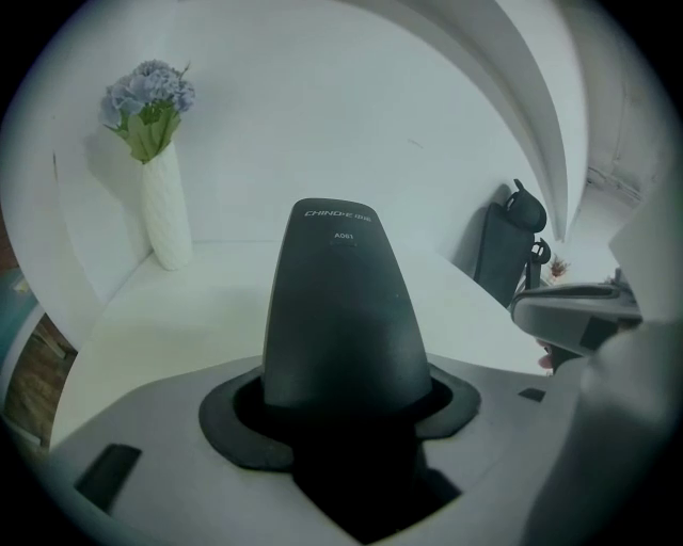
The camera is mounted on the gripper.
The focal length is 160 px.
The estimated depth of pixel (338, 188) from the camera is 32.3cm.
Taking depth into account, pixel (338, 188) and pixel (240, 175) are 19.8cm apart.
Straight-line distance, pixel (470, 346) to pixel (448, 231): 43.0cm.
For pixel (311, 166) versus pixel (448, 231), closer to the camera is pixel (311, 166).
